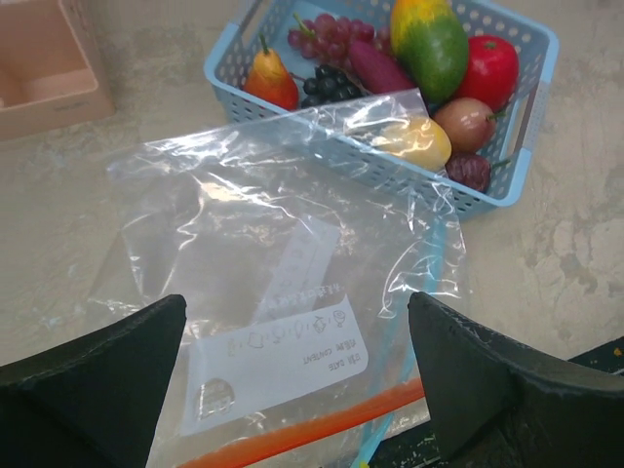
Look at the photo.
1. camera to the point at (400, 163) distance pls
(A) 320 mm
(B) 213 mm
A
2. What's the z-distance of the point at (264, 168) from the camera?
(A) 184 mm
(B) 328 mm
B
3. How far from the camera would you say the point at (18, 78) is?
(A) 36 mm
(B) 378 mm
(C) 172 mm
(D) 78 mm
B
4. The point at (226, 16) and the point at (400, 163): distance?
(A) 574 mm
(B) 289 mm
(C) 146 mm
B
5. Distance, the point at (18, 78) to the point at (49, 90)?
(A) 40 mm
(B) 27 mm
B
